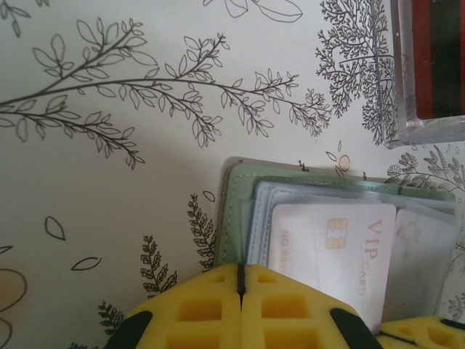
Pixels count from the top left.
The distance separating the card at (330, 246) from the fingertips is 3.5 cm.
